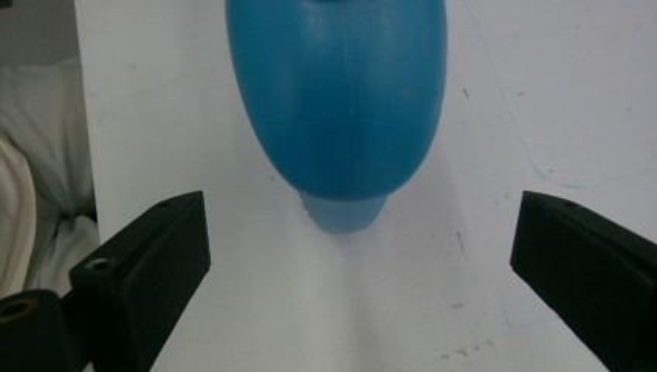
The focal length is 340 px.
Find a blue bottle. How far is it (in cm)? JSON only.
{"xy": [337, 101], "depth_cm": 7.1}
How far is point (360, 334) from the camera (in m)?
0.212
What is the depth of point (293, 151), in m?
0.078
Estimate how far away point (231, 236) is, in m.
0.228
